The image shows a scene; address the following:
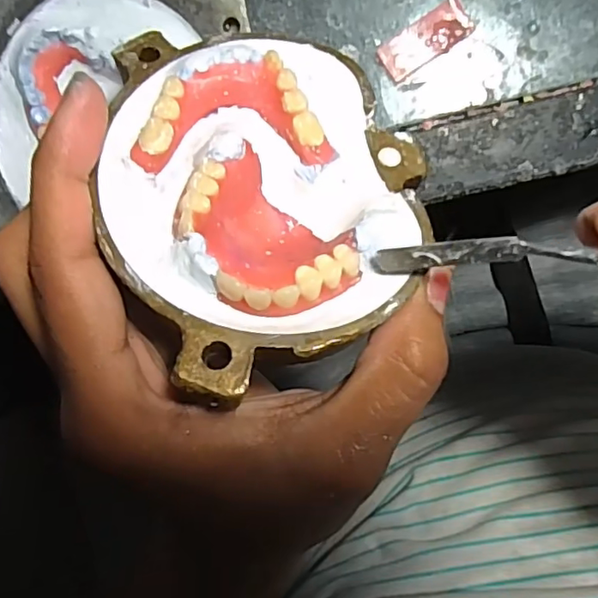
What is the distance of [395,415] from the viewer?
0.515ft

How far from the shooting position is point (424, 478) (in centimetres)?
30.5

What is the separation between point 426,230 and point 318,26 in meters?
0.13

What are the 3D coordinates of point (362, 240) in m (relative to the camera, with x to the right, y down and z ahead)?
(0.017, -0.016, 0.151)

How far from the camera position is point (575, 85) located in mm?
236

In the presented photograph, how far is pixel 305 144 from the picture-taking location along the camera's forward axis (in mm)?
169

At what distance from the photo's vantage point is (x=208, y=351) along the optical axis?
142mm

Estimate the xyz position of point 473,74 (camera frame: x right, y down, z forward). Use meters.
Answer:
(0.075, -0.097, 0.237)

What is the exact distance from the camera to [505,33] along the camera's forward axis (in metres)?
0.23

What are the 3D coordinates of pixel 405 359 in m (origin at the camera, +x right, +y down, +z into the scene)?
(0.028, 0.015, 0.154)

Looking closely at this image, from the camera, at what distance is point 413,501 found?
305 mm

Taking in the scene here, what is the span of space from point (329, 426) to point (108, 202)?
0.09 metres

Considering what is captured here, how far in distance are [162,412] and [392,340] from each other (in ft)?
0.21

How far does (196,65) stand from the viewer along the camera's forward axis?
0.550 feet

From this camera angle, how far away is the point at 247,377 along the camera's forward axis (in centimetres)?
14.0

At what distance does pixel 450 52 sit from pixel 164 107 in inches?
5.42

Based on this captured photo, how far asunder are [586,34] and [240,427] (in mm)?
212

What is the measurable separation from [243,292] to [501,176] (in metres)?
0.15

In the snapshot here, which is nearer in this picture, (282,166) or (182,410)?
(182,410)
